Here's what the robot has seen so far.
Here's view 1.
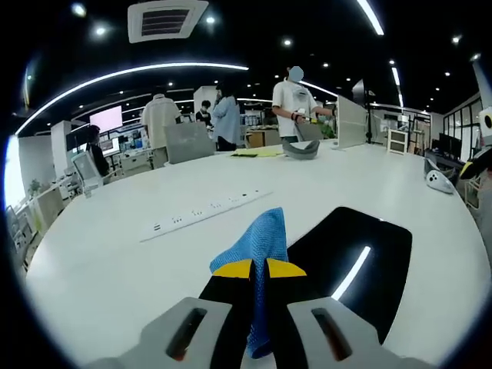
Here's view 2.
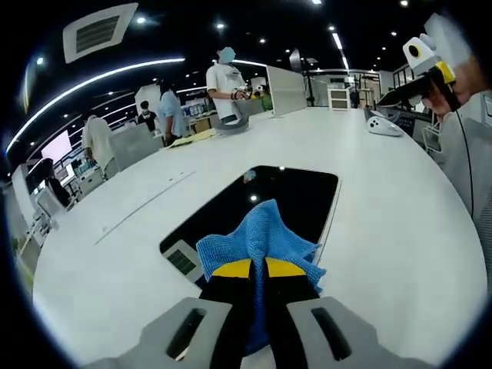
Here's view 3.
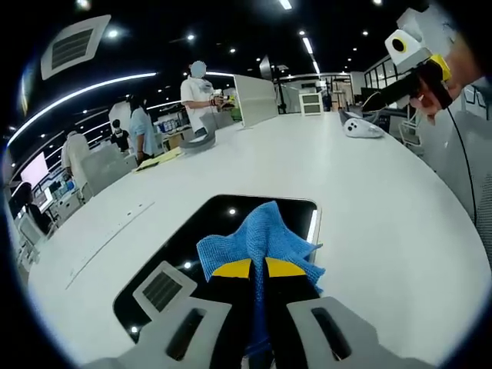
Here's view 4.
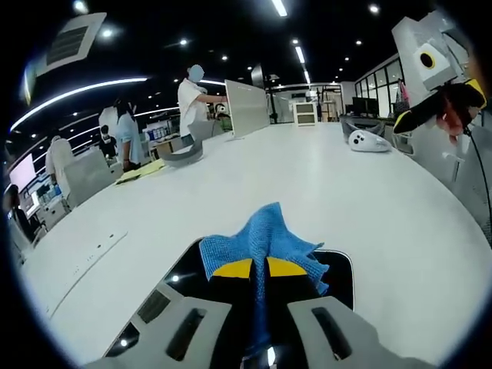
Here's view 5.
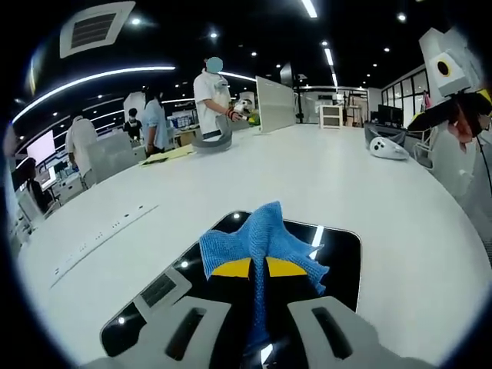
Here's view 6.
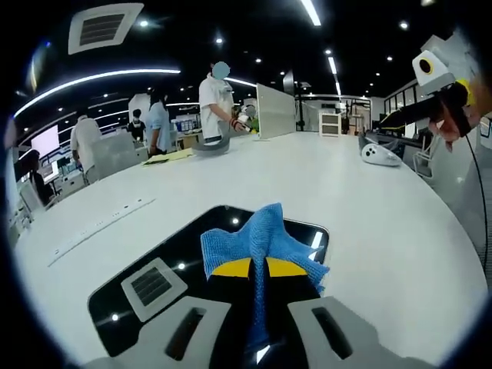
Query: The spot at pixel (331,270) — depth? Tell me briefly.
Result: Maybe 117 millimetres.
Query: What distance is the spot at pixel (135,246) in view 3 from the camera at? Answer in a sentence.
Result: I'd say 175 millimetres.
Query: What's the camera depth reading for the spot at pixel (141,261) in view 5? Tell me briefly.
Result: 135 millimetres from the camera.
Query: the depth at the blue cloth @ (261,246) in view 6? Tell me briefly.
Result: Estimated at 125 millimetres.
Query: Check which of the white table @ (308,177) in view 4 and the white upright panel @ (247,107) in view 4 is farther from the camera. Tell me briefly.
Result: the white upright panel
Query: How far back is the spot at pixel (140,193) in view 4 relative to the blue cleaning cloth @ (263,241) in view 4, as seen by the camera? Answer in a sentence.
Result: The gap is 231 millimetres.
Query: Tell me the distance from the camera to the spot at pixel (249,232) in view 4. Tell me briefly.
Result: Approximately 137 millimetres.
